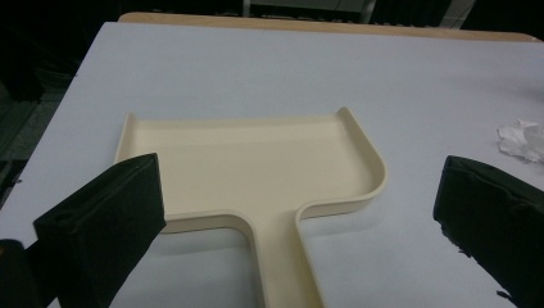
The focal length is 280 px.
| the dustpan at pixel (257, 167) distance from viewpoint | 20.1 centimetres. |
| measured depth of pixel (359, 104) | 27.7 centimetres. |
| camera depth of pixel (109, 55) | 29.1 centimetres. |
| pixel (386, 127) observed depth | 25.4 centimetres. |
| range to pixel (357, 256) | 16.1 centimetres. |
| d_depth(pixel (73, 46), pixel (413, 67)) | 84.2 centimetres. |
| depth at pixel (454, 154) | 24.2 centimetres. |
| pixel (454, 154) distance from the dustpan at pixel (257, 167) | 17.6 centimetres. |
